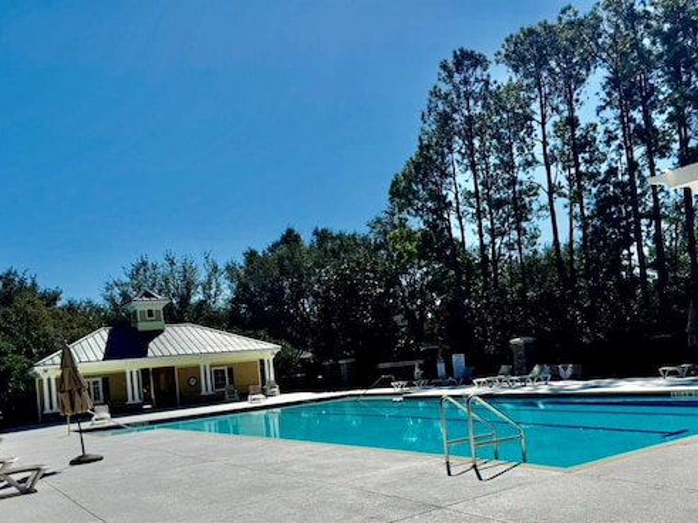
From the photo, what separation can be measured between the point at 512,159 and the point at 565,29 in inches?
221

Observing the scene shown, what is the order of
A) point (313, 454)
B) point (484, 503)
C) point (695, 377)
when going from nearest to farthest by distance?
point (484, 503) < point (313, 454) < point (695, 377)

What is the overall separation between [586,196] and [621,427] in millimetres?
16128

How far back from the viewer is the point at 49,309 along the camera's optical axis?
40.3m

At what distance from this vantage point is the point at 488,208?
30274mm

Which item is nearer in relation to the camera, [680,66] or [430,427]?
[430,427]

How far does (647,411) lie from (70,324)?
3178 cm

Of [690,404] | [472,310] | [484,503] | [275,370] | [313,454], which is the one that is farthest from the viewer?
[275,370]

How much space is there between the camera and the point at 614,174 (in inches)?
1031

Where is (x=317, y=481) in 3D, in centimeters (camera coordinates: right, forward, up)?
(-35, 794, -251)

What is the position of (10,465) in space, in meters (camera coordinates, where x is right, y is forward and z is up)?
(-5.43, 11.40, -3.28)

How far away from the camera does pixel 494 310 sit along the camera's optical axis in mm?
27629

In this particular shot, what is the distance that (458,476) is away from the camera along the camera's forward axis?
7.31m

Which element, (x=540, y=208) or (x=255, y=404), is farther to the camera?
(x=540, y=208)

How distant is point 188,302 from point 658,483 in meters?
42.6

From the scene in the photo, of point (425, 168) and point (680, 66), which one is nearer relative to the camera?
point (680, 66)

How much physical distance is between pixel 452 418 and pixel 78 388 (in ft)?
28.2

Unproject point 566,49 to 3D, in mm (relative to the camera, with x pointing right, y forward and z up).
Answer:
(8670, 27315, 8471)

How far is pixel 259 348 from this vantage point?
1152 inches

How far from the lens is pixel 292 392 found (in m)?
30.8

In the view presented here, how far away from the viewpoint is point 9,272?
167 ft

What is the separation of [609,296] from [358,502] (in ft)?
66.8

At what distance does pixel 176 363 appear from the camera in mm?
28065
